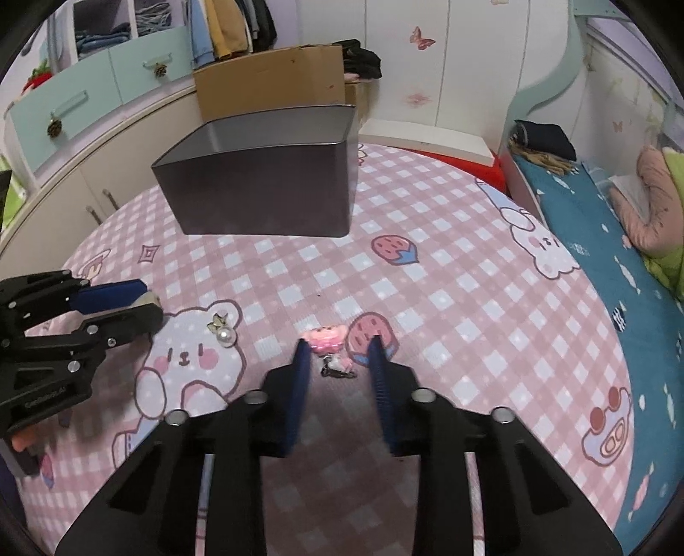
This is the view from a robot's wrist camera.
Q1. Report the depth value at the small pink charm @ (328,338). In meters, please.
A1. ~0.131 m

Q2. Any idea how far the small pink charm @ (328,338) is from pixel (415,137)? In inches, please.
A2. ~47.8 in

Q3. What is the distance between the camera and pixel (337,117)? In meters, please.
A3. ~0.191 m

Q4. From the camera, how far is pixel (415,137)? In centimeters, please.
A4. ~105.0 cm

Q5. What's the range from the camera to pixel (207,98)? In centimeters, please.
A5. ~66.8 cm

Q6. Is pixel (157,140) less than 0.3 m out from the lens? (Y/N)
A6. N

